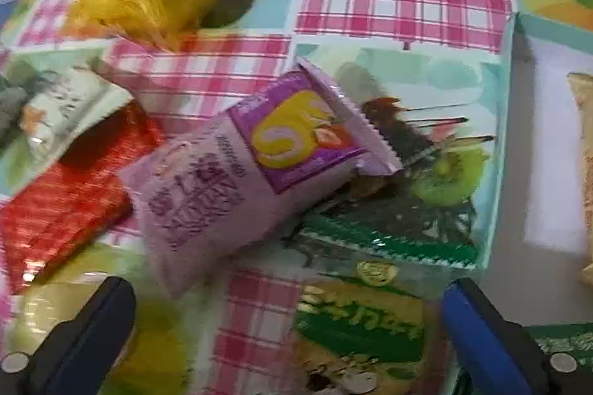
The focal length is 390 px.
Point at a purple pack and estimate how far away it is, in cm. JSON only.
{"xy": [254, 171], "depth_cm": 14.3}
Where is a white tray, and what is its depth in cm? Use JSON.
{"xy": [529, 165], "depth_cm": 15.2}
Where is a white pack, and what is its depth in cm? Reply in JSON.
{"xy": [62, 108], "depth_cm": 18.8}
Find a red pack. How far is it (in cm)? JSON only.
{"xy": [75, 203], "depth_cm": 17.8}
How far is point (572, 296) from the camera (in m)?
0.125
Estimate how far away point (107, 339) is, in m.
0.089
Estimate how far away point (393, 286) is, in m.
0.125
